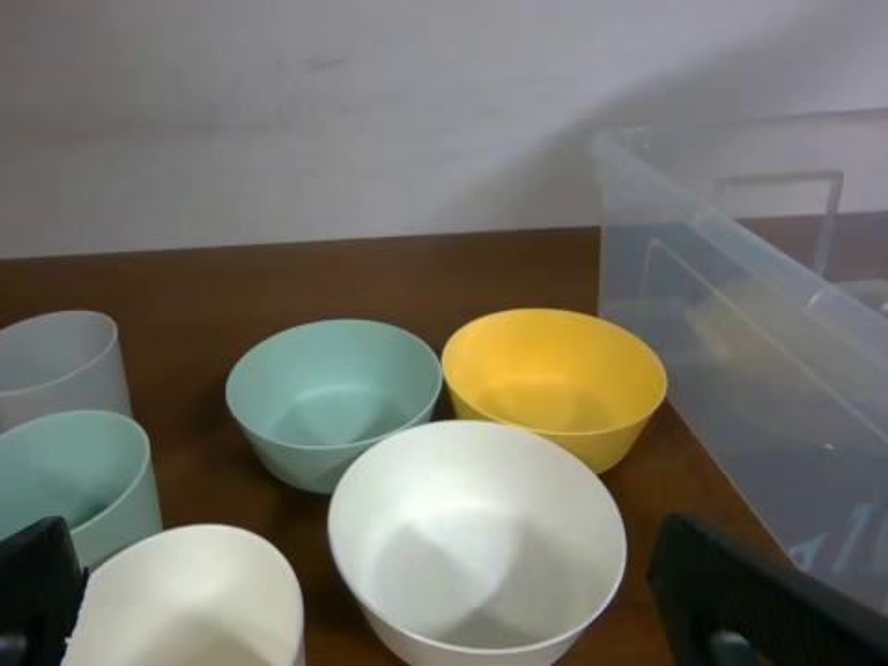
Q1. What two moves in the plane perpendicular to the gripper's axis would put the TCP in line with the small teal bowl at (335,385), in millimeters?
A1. Left 24 mm; down 131 mm

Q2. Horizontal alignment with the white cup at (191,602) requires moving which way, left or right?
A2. Left

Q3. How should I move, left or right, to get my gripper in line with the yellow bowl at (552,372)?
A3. Right

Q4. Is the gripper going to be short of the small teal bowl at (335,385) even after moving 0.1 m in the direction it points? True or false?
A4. True

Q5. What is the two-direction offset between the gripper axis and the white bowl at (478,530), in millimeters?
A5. Right 50 mm; down 136 mm

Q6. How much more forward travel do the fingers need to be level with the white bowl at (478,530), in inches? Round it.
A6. Approximately 6 in

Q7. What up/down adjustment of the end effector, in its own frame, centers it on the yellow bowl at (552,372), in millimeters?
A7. Down 122 mm

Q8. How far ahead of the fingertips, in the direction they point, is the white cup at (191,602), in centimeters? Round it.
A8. Approximately 10 cm

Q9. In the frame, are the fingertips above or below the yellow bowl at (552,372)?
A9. Below

